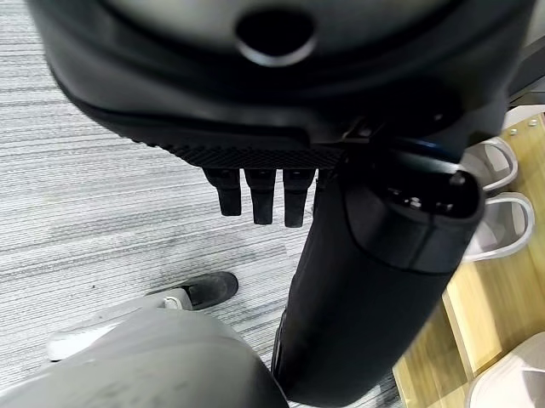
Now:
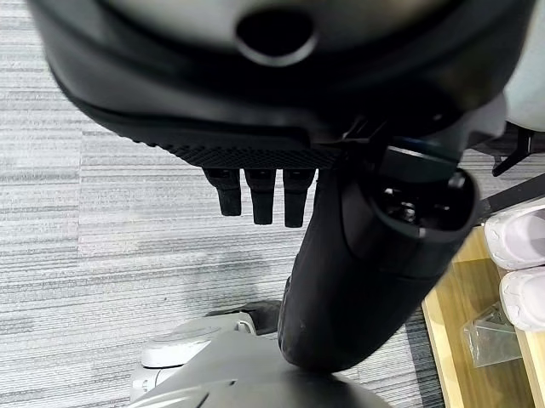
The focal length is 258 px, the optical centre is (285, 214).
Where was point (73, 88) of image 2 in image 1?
on the gripper
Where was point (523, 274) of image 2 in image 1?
hidden
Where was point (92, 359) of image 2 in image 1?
[20, 360]
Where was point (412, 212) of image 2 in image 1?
on the gripper
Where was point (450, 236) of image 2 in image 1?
on the gripper
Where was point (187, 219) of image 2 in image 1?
[107, 198]
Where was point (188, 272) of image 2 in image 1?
[116, 255]
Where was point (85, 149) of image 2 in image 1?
out of view
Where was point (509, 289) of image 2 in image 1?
hidden
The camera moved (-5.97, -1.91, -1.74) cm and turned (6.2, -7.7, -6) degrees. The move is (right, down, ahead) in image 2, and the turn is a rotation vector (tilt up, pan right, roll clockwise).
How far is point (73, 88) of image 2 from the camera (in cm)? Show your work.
Same point in image 1: it moves with the camera, so can't triangulate
Depth by eye ≈ 5.1 cm
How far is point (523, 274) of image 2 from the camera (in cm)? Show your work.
Same point in image 1: hidden, so can't triangulate
Depth by eye ≈ 33.6 cm
